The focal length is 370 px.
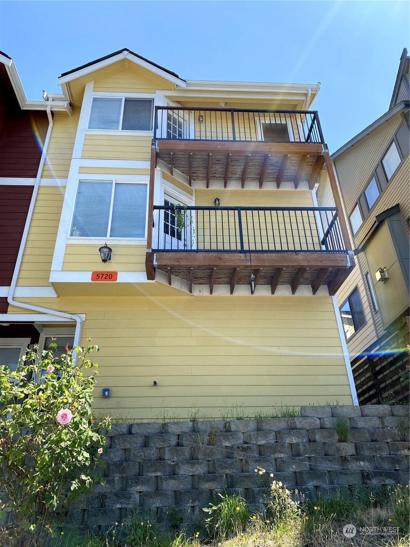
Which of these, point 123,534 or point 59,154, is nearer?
point 123,534

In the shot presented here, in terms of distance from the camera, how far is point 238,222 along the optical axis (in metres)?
9.08

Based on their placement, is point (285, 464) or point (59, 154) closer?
point (285, 464)

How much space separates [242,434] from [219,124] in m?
8.20

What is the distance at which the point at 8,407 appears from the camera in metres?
4.04

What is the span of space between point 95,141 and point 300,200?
17.6 ft

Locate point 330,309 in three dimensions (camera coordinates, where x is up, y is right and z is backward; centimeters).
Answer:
(-79, 278, -826)

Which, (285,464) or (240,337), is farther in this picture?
(240,337)

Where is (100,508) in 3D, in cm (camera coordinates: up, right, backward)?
(-295, -131, -468)

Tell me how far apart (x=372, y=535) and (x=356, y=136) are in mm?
12172

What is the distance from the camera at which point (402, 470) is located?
5.21m

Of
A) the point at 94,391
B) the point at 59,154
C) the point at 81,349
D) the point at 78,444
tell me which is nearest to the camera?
the point at 78,444

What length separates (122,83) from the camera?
1030cm

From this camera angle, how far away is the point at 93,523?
4.57 metres

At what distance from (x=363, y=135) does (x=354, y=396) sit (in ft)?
30.0

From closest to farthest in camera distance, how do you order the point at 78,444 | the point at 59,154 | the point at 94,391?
the point at 78,444 → the point at 94,391 → the point at 59,154

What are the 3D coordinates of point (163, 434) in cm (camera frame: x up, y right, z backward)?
(-234, -60, -542)

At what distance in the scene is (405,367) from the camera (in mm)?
9164

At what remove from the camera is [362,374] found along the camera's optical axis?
12000 mm

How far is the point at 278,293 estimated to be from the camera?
825cm

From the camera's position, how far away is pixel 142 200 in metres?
8.47

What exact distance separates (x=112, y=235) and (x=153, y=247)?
97cm

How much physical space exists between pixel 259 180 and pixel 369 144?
5.36m
